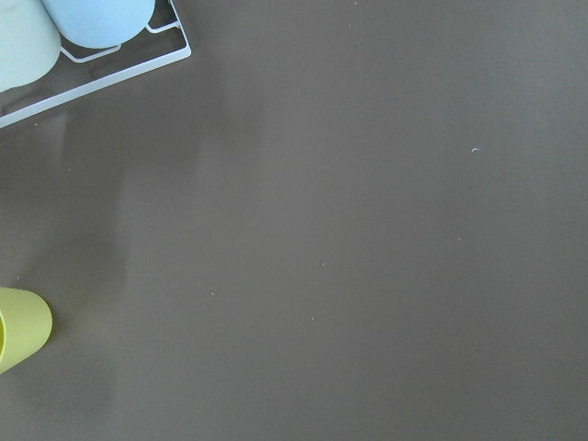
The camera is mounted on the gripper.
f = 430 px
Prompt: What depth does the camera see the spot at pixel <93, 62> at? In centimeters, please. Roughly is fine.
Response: 39 centimeters

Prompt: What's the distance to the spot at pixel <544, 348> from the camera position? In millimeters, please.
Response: 380 millimeters

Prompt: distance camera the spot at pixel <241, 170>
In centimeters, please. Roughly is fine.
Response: 39 centimeters

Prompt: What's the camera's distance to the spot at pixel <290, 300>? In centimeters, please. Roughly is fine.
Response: 38 centimeters

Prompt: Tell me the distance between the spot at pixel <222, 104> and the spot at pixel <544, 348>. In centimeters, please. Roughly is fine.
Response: 36 centimeters

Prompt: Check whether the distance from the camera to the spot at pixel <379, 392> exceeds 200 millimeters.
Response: Yes

